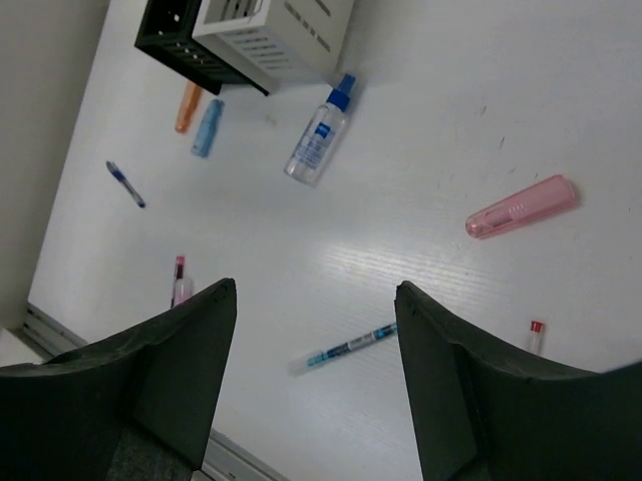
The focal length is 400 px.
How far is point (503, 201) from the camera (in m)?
0.33
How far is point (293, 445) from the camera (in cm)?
40.7
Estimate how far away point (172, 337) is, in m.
0.09
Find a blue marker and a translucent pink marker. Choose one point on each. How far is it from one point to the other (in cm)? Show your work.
Blue marker: at (313, 361), depth ≈ 40.6 cm
Translucent pink marker: at (552, 195), depth ≈ 30.7 cm
Offset across the image ≈ 25.0 cm
Depth offset = 40.6 - 30.7 = 9.9 cm
Straight-line distance = sqrt(offset across the image^2 + depth offset^2) = sqrt(25.0^2 + 9.9^2) = 26.9 cm
